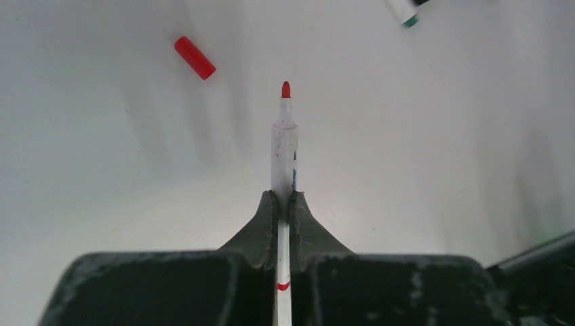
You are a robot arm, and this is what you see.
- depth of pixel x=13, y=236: 19.7 cm
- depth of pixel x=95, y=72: 19.8 cm
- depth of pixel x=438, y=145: 26.7 cm
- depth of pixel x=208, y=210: 22.6 cm
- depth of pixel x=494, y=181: 28.6 cm
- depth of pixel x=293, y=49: 22.8 cm
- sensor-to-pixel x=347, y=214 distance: 25.3 cm
